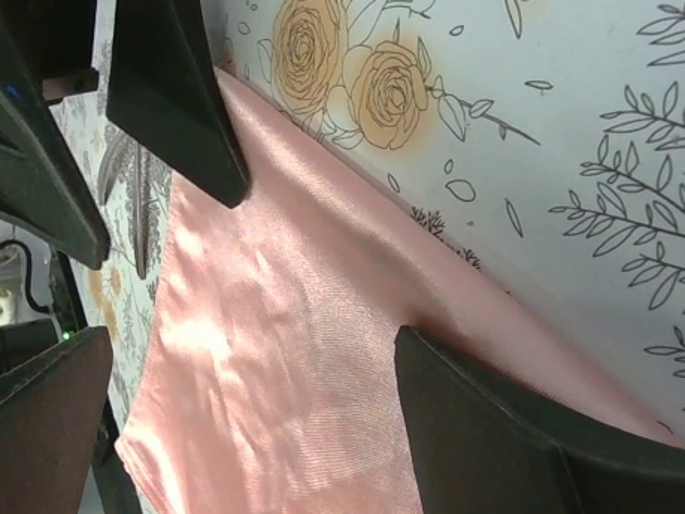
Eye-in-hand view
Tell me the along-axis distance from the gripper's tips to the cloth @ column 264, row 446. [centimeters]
~1.0 centimeters
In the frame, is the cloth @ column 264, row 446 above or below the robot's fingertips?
below
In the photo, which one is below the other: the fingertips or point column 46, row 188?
the fingertips
